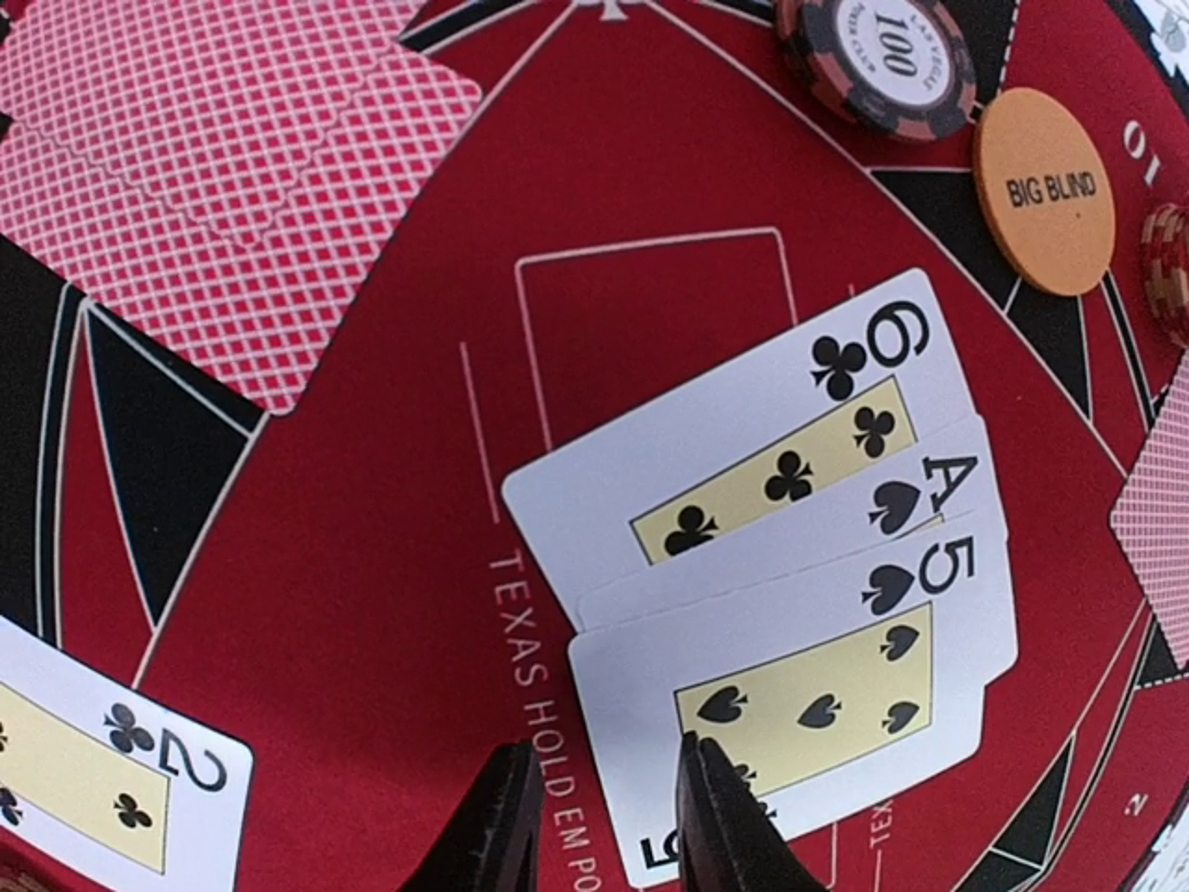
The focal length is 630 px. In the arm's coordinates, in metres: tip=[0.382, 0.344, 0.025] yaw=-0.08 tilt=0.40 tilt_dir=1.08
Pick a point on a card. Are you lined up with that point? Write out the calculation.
Card: pixel (848, 389)
Spot straight below the gripper: (595, 732)
Gap right in the image ≈ 0.047 m
Gap up in the image ≈ 0.060 m
Image right, in the arm's axes = (cos(yaw), sin(yaw)) = (cos(-0.08), sin(-0.08)) = (0.997, -0.080)
Image up, in the arm's axes = (-sin(yaw), cos(yaw)) = (0.080, 0.997)
Move = gap right * image right + gap up * image up = 0.047 * (0.997, -0.080) + 0.060 * (0.080, 0.997) = (0.052, 0.056) m
Target = tip + move = (0.382, 0.344) + (0.052, 0.056) = (0.434, 0.400) m
Length of the move = sqrt(0.052^2 + 0.056^2) = 0.076 m
Lined up (within 0.02 m)? 0.076 >= 0.02, so no
